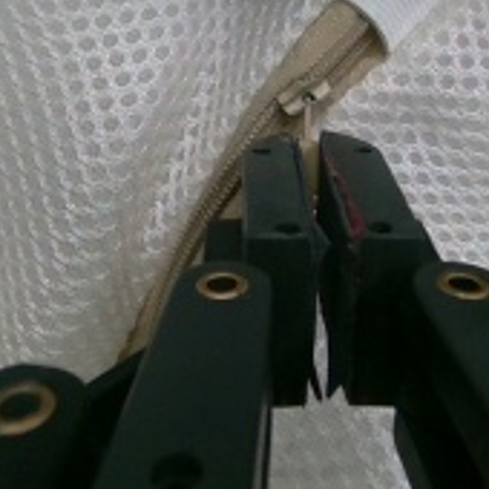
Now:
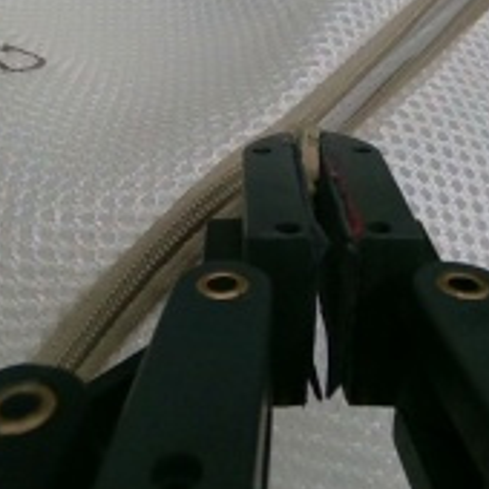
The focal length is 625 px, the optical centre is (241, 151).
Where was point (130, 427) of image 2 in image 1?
on the gripper
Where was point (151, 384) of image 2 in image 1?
on the gripper
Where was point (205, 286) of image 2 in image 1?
on the gripper
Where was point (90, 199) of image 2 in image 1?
out of view
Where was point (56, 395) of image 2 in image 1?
on the gripper
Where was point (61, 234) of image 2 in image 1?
out of view
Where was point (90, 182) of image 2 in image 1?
out of view
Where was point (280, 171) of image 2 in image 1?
on the gripper
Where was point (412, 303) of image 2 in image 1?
on the gripper
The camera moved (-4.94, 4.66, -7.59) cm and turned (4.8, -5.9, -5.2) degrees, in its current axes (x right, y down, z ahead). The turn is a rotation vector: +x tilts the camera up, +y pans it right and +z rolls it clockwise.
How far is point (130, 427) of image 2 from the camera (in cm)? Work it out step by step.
Same point in image 1: it moves with the camera, so can't triangulate
Depth by eye ≈ 5.3 cm
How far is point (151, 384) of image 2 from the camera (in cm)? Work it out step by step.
Same point in image 1: it moves with the camera, so can't triangulate
Depth by eye ≈ 5.8 cm
